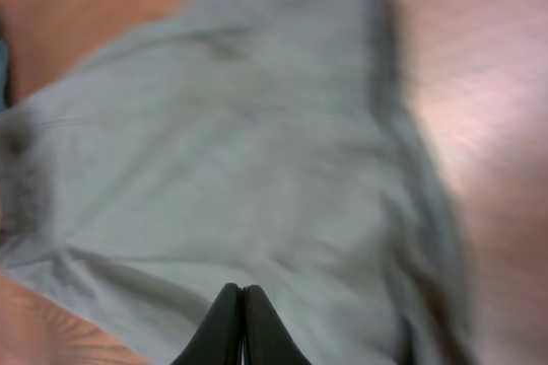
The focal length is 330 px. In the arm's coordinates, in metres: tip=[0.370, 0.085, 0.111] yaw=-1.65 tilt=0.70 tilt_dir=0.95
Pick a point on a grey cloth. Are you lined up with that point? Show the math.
Grey cloth: at (214, 163)
Spot straight below the gripper: (364, 226)
Offset right in the image ≈ -0.117 m
Offset up in the image ≈ 0.034 m
Image right, in the arm's axes = (cos(yaw), sin(yaw)) = (cos(-1.65), sin(-1.65)) = (-0.079, -0.997)
Image up, in the arm's axes = (-sin(yaw), cos(yaw)) = (0.997, -0.079)
Move = offset right × image right + offset up × image up = -0.117 × (-0.079, -0.997) + 0.034 × (0.997, -0.079) = (0.043, 0.114) m
New position = tip + move = (0.370, 0.085) + (0.043, 0.114) = (0.413, 0.199) m
Distance to move = √(0.043² + 0.114²) = 0.122 m
Lined up (within 0.02 m)? 0.122 ≥ 0.02, so no
